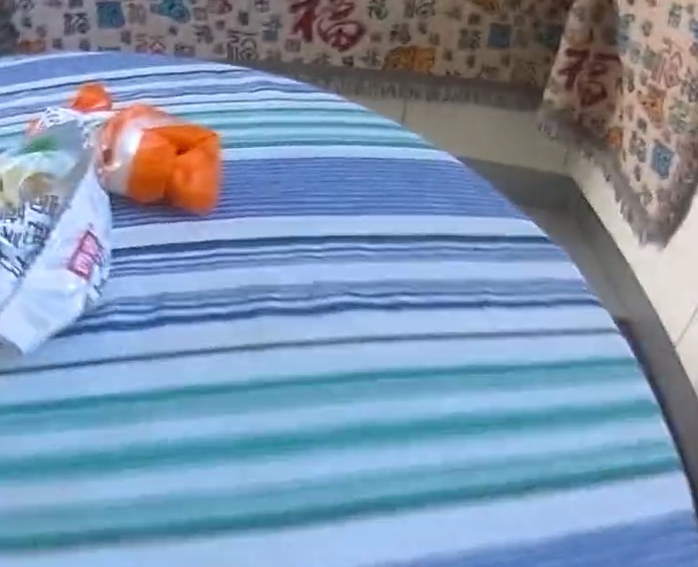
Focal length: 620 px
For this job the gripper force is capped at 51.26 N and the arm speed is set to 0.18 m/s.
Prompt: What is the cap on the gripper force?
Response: 51.26 N

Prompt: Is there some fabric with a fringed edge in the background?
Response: Yes, there is

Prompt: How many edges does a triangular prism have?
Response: Nine

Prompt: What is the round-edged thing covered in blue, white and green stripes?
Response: A table with a striped tablecloth

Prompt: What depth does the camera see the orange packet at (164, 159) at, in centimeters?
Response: ~22.7 cm

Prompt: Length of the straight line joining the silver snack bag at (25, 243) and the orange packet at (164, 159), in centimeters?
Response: ~8.8 cm

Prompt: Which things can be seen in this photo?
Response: Striped tablecloth on a table, white plastic packet, orange bundle, patterned fringed fabric, pale floor

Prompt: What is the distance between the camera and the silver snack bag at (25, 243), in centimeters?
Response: ~14.8 cm

